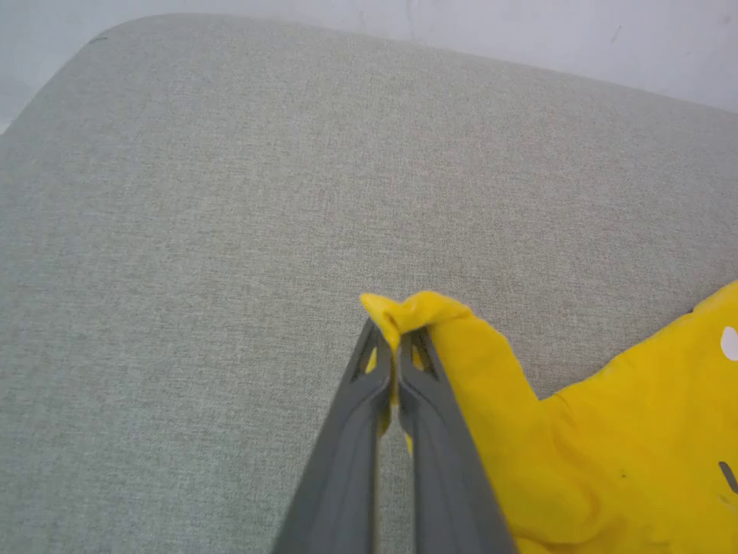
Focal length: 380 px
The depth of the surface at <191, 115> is 27 cm.
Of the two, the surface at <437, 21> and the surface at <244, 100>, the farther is the surface at <437, 21>.
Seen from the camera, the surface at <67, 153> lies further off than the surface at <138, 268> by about 5 cm.
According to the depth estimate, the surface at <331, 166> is 24 cm from the camera.
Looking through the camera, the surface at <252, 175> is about 24 cm away.
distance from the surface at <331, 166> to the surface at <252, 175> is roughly 5 cm
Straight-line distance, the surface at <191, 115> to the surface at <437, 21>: 36 cm.
